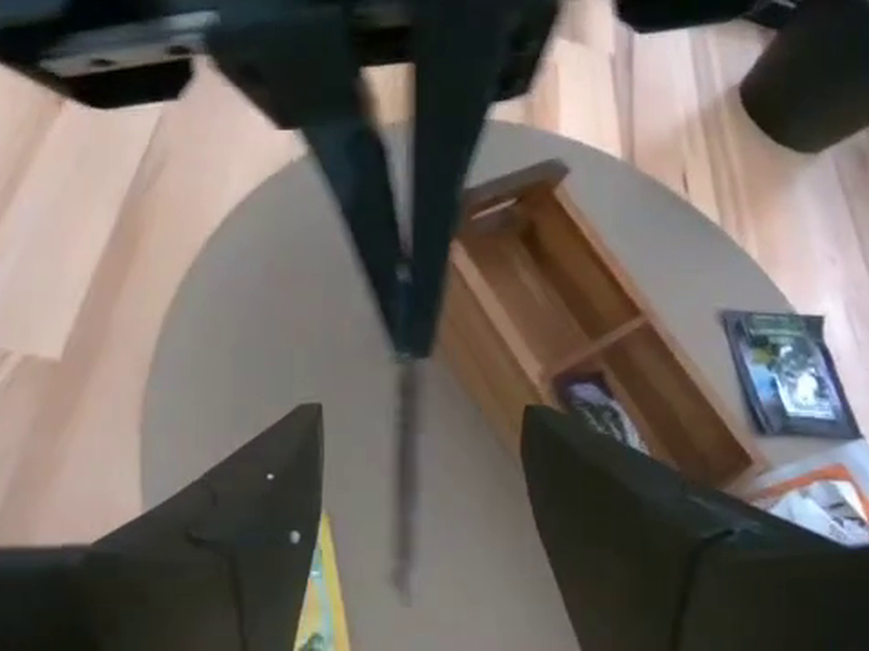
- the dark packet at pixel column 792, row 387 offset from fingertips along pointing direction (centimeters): 20
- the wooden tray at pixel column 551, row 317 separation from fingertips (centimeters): 21
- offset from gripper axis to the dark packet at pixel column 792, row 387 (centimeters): right 22; down 9
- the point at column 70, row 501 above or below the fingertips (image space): below
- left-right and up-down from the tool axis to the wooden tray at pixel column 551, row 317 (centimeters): right 8; down 4
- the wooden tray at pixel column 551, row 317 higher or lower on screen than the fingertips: higher
